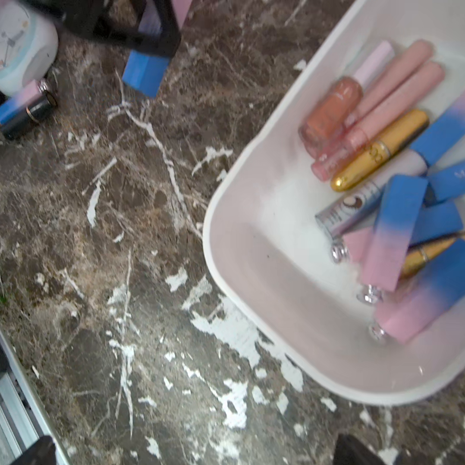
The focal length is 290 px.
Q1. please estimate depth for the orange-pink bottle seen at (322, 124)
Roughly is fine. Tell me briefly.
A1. The camera is 21 cm from the orange-pink bottle seen at (322, 124).

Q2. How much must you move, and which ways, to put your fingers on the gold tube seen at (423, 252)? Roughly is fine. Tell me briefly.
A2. Travel 16 cm to the right, 0 cm up and 12 cm forward.

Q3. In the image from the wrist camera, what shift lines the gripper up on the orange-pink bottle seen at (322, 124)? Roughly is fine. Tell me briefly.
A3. 9 cm to the right and 8 cm up, roughly.

